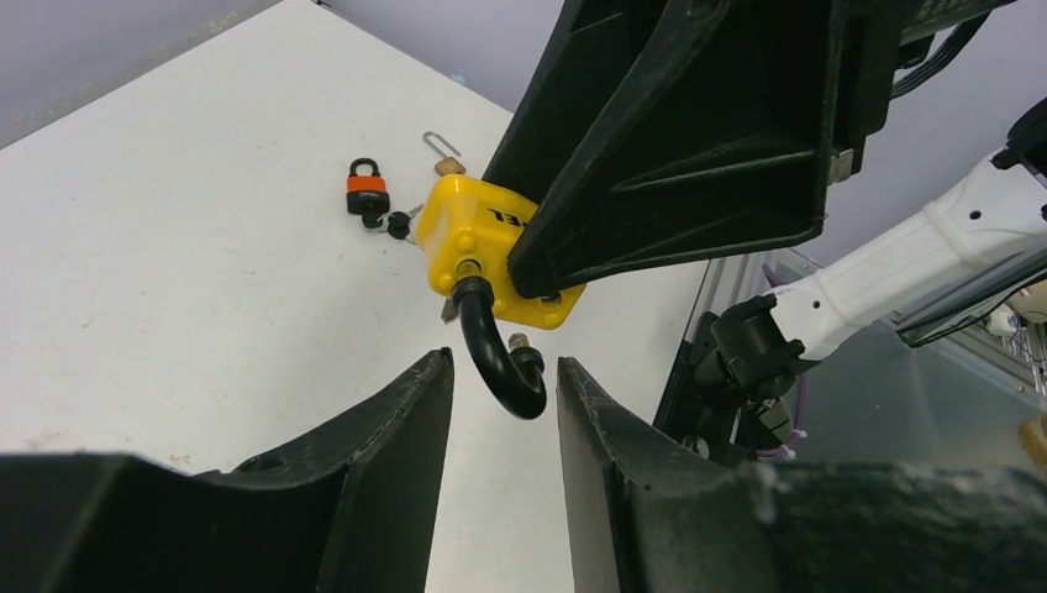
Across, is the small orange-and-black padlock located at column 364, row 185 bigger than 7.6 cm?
no

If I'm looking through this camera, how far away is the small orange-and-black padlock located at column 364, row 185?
Looking through the camera, the small orange-and-black padlock located at column 364, row 185 is about 591 mm away.

